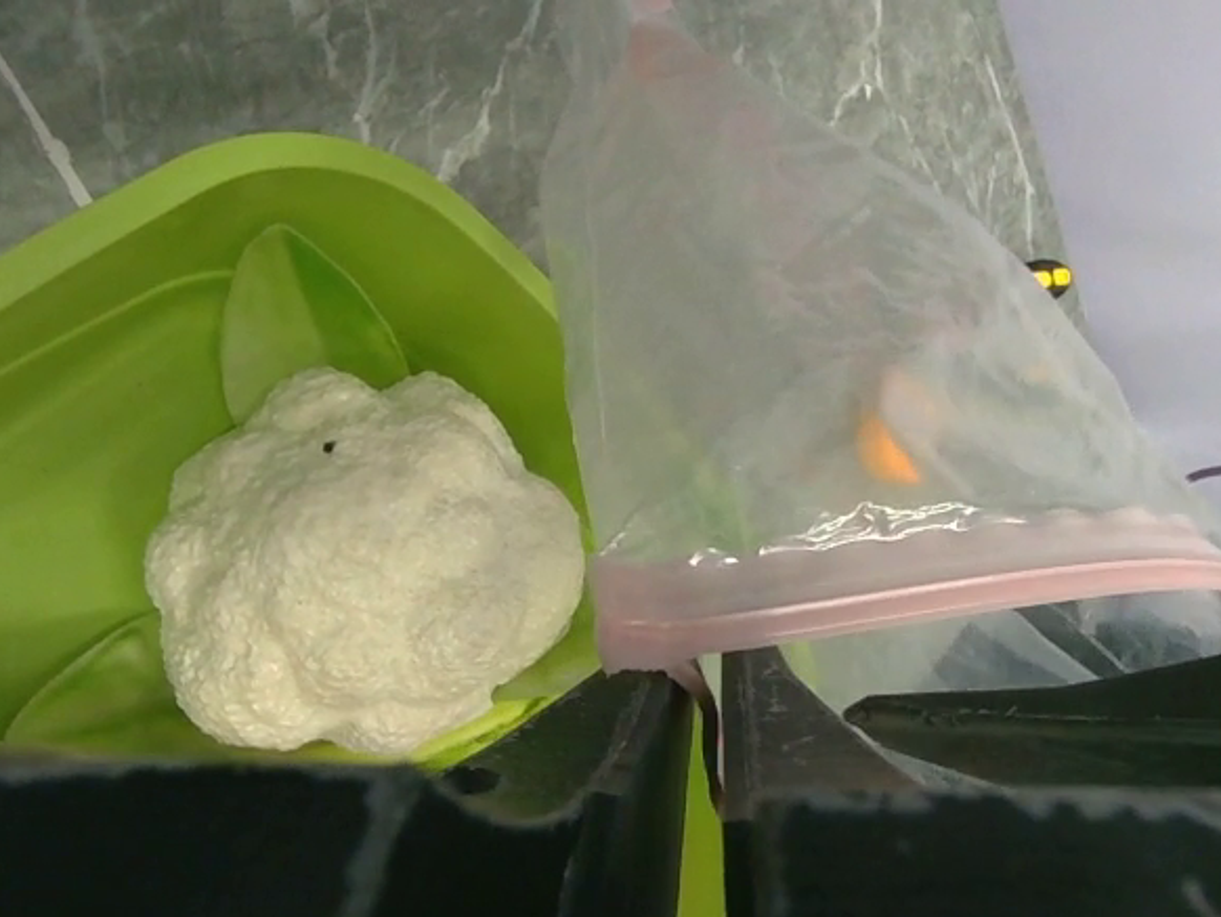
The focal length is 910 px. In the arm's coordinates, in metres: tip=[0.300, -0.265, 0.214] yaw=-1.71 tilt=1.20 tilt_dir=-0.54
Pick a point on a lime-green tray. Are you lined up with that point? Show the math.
Lime-green tray: at (40, 393)
Where the gripper would land if lowered vertically: (709, 615)
Offset right in the image: about -0.072 m
Offset up in the image: about 0.059 m
Image right, in the arm's axes = (cos(yaw), sin(yaw)) = (cos(-1.71), sin(-1.71)) = (-0.139, -0.990)
Image up, in the arm's axes = (-sin(yaw), cos(yaw)) = (0.990, -0.139)
Move = offset right * image right + offset up * image up = -0.072 * (-0.139, -0.990) + 0.059 * (0.990, -0.139) = (0.068, 0.063) m
Goal = tip + move = (0.300, -0.265) + (0.068, 0.063) = (0.368, -0.202) m
Distance to move = sqrt(0.068^2 + 0.063^2) = 0.093 m
Lined up (within 0.02 m)? 0.093 >= 0.02, so no
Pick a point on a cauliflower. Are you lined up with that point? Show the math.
Cauliflower: at (361, 561)
Where the gripper would land if lowered vertically: (709, 615)
Offset right in the image: about -0.011 m
Offset up in the image: about 0.015 m
Image right, in the arm's axes = (cos(yaw), sin(yaw)) = (cos(-1.71), sin(-1.71)) = (-0.139, -0.990)
Image up, in the arm's axes = (-sin(yaw), cos(yaw)) = (0.990, -0.139)
Move = offset right * image right + offset up * image up = -0.011 * (-0.139, -0.990) + 0.015 * (0.990, -0.139) = (0.016, 0.009) m
Goal = tip + move = (0.300, -0.265) + (0.016, 0.009) = (0.316, -0.256) m
Distance to move = sqrt(0.016^2 + 0.009^2) = 0.018 m
Lined up (within 0.02 m)? 0.018 < 0.02, so yes
